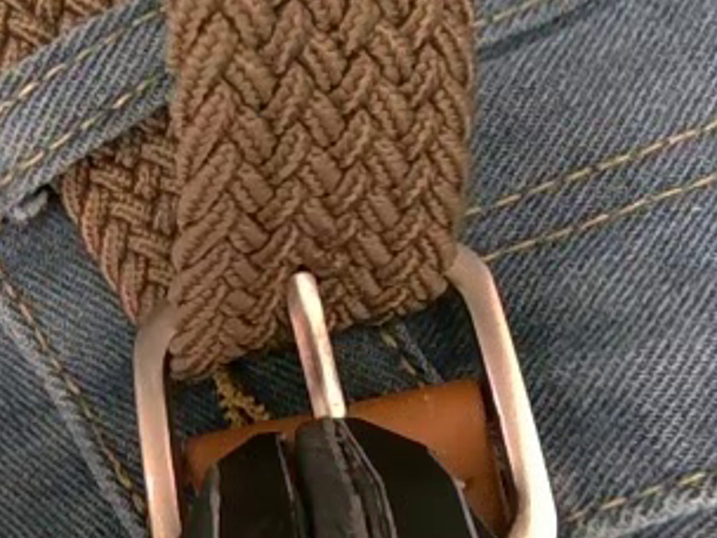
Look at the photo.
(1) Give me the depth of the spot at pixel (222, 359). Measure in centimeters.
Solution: 9.5
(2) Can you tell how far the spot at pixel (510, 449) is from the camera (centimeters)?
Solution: 9.1
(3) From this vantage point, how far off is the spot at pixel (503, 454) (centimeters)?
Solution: 9.2
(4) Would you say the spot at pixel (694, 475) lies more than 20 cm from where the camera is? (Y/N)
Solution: N
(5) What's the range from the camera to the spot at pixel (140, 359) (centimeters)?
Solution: 9.3
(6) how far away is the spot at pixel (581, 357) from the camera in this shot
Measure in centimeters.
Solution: 10.1
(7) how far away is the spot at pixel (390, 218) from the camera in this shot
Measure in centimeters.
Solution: 9.2
